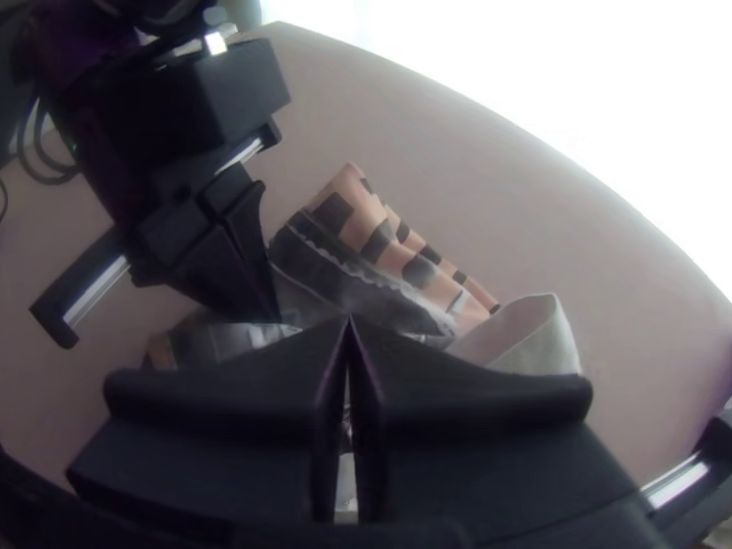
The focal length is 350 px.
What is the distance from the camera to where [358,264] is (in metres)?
0.177

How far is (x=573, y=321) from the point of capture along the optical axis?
0.242 meters

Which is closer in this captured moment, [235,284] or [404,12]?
[235,284]

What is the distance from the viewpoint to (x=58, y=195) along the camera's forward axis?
0.313m

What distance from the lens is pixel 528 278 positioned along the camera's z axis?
26.4 centimetres

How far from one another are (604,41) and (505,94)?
198 mm

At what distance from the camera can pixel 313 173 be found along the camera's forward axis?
323 mm

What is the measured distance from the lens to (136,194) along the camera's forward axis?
0.371 ft

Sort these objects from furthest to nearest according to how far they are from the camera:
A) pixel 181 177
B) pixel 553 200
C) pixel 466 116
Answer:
pixel 466 116 > pixel 553 200 > pixel 181 177

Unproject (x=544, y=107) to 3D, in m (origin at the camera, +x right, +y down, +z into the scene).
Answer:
(0.280, -0.248, 0.443)

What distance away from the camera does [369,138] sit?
354 millimetres

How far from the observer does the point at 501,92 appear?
0.482 meters

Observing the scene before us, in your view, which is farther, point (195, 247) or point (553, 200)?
point (553, 200)

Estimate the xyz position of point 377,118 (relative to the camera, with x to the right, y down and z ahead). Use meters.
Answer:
(0.015, -0.179, 0.375)

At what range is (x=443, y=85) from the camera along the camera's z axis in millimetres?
422

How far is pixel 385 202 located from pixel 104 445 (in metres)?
0.290

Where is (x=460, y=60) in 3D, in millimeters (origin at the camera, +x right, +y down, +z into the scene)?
(166, -359, 499)

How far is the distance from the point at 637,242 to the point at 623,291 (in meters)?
0.075

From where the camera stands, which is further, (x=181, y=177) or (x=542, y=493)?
(x=181, y=177)

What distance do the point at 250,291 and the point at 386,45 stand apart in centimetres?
63.3

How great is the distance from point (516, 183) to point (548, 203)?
0.039 metres

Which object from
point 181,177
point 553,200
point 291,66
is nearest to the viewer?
point 181,177

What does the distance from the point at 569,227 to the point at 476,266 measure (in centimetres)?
11.5
